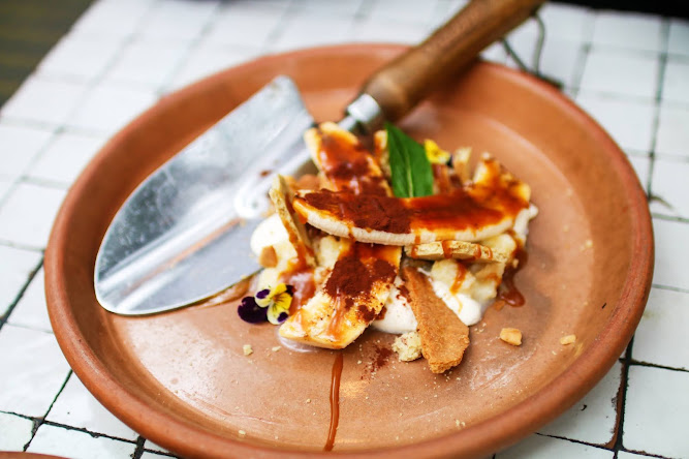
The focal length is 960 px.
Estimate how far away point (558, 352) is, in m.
0.422
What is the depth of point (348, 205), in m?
0.434
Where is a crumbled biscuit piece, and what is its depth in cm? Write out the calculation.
Position in the image: (435, 324)
Edges: (409, 266), (453, 365)
Size in the image = sqrt((453 - 409)^2 + (365 - 266)^2) = 108 px
Actual size ≈ 4.8 cm
Distance = focal length * actual size / size in the image = 960 * 4.8 / 108 = 42.7 cm
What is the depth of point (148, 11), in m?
0.655
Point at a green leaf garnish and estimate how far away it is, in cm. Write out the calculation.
Position in the image: (408, 164)
Edges: (389, 123), (419, 195)
Size in the image = sqrt((419 - 389)^2 + (195 - 123)^2) = 78 px
Actual size ≈ 3.8 cm
Distance = focal length * actual size / size in the image = 960 * 3.8 / 78 = 46.8 cm
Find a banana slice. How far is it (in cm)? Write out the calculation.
Position in the image: (421, 212)
Edges: (306, 220), (527, 202)
Size in the image = sqrt((527 - 306)^2 + (220 - 202)^2) = 222 px
Actual size ≈ 10.1 cm
Distance = focal length * actual size / size in the image = 960 * 10.1 / 222 = 43.7 cm
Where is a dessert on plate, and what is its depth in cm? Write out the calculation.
Position in the image: (387, 245)
Edges: (263, 266), (536, 212)
Size in the image = sqrt((536 - 263)^2 + (266 - 212)^2) = 278 px
Actual size ≈ 12.7 cm
Distance = focal length * actual size / size in the image = 960 * 12.7 / 278 = 43.9 cm
